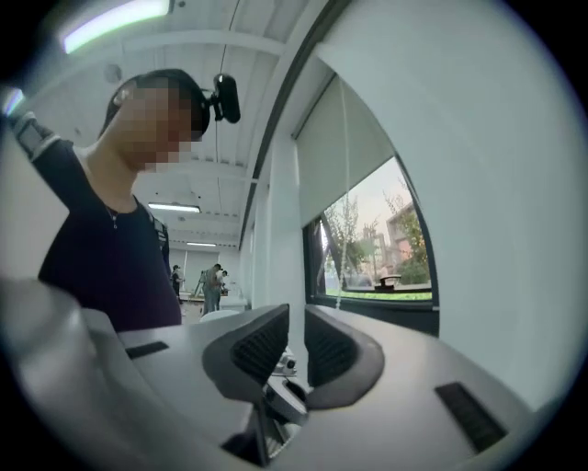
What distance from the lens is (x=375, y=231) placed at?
0.667m

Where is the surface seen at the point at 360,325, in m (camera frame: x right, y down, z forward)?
(0.037, 0.051, 0.068)

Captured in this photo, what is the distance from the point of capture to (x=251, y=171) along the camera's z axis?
1.872 m

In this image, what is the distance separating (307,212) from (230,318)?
871 millimetres

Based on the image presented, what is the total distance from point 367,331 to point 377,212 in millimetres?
717

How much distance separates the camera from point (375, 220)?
662 millimetres

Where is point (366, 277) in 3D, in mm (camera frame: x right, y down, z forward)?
(401, 232, 732)

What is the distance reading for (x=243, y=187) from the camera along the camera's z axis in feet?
7.867

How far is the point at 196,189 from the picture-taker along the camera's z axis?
232.2cm

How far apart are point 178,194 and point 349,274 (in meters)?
3.405

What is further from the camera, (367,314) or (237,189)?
(237,189)

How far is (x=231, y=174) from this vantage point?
1.862m

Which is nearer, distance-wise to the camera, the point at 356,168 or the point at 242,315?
the point at 242,315

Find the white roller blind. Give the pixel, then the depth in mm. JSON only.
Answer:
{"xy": [342, 138], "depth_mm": 610}

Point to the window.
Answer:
[380,253]

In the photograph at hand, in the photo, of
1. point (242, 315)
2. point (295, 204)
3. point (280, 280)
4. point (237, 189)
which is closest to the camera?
point (242, 315)

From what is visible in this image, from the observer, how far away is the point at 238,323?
0.229 feet

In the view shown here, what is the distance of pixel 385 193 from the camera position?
1.931 feet

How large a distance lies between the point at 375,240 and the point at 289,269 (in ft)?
1.726
